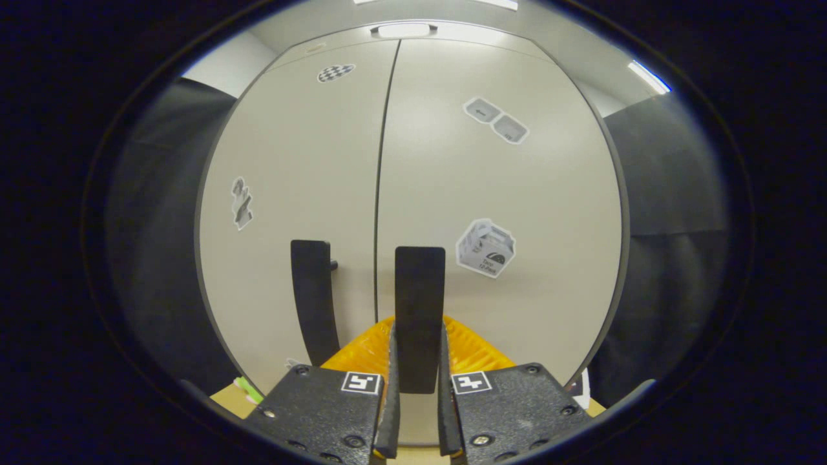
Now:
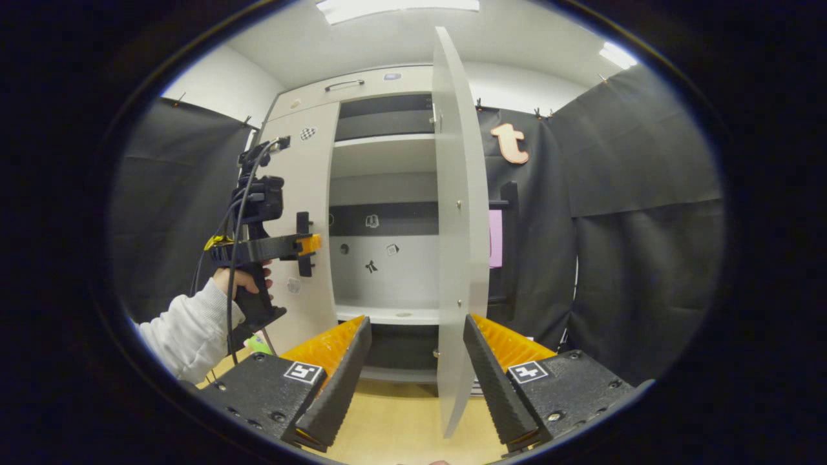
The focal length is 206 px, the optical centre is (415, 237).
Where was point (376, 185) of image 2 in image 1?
hidden
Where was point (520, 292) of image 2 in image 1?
hidden
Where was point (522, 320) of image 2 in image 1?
hidden
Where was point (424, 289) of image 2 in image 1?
hidden
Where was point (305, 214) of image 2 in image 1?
[323, 250]
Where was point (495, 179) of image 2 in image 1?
hidden
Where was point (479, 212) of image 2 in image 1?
moved
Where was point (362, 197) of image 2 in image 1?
hidden
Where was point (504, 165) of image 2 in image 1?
hidden
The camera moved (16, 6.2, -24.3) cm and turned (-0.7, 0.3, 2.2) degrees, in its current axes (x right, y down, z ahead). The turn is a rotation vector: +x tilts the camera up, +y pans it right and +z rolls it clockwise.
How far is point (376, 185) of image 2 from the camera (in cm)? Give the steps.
In image 1: hidden, so can't triangulate
Depth ≈ 70.9 cm
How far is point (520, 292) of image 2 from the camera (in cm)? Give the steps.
In image 1: hidden, so can't triangulate
Depth ≈ 92.4 cm
